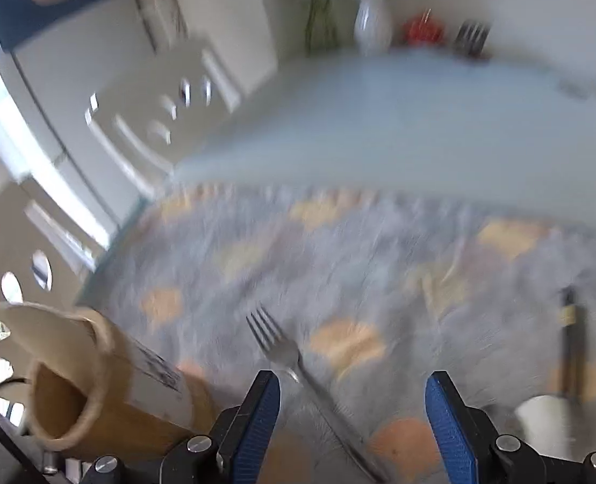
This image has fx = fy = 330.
sensor-to-pixel column 365, row 219 distance: 328 mm
pixel column 165, row 213–pixel column 359, row 217 distance: 254 mm
farther of pixel column 155, row 243 and pixel column 328, row 466: pixel column 155, row 243
more remote of pixel column 165, row 213 and pixel column 245, row 111: pixel column 245, row 111
more distant: pixel column 427, row 477 or pixel column 359, row 217: pixel column 359, row 217
dist pixel column 245, row 111 to pixel column 328, row 466: 599 mm
